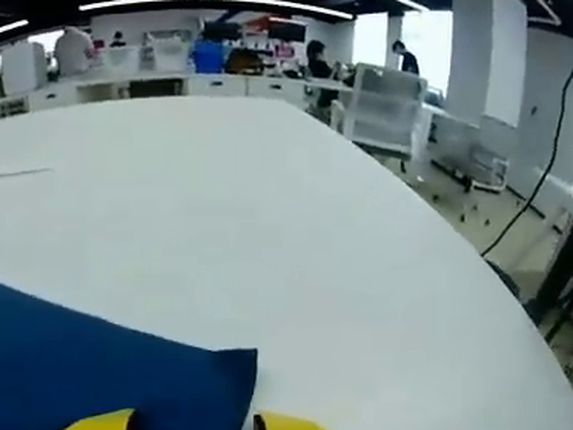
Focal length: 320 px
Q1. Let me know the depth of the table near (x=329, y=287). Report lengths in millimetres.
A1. Somewhere near 192mm.

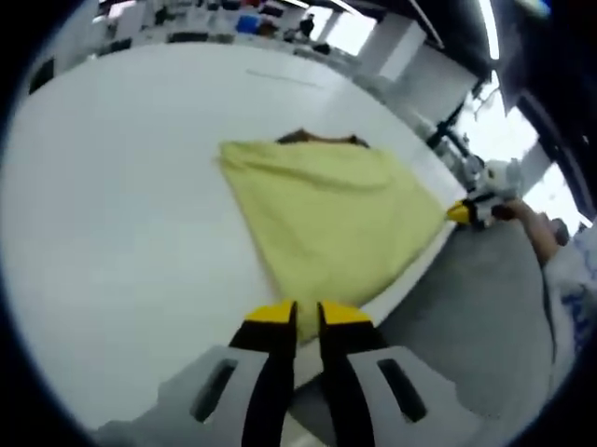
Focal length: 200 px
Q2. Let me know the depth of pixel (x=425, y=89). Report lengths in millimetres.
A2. Somewhere near 3292mm.

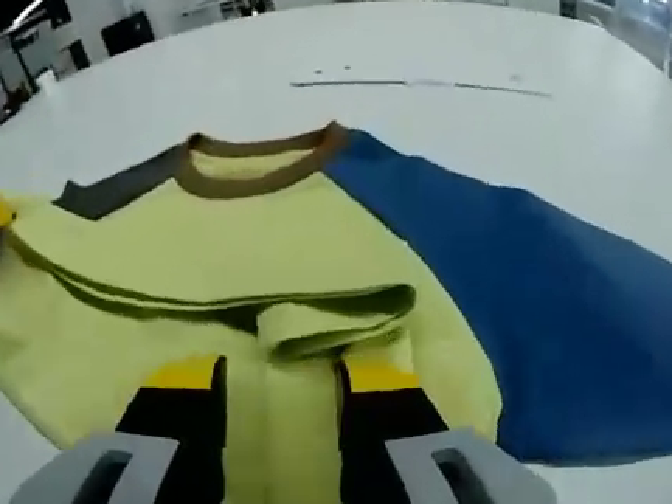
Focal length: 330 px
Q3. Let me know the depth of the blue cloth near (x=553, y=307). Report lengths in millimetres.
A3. Somewhere near 130mm.

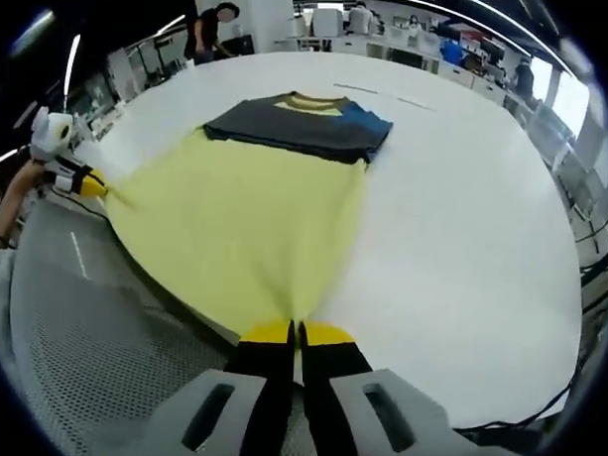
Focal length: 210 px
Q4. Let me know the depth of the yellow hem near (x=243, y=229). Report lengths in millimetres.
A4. Somewhere near 209mm.

